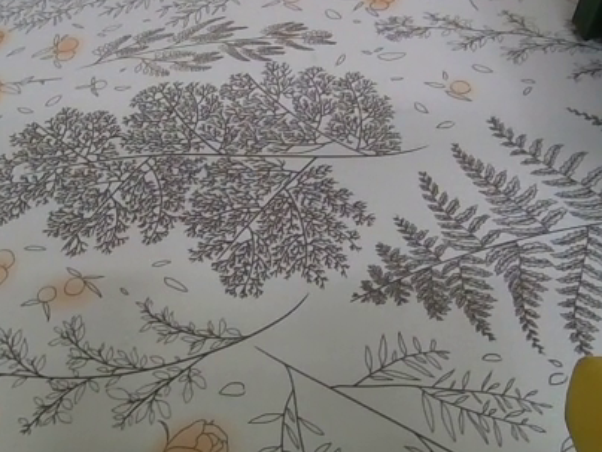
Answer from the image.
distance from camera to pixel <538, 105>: 21.8 cm
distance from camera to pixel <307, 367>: 16.7 cm
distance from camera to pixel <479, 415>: 15.7 cm
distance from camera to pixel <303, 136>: 21.6 cm
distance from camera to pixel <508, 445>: 15.3 cm
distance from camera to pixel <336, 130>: 21.6 cm
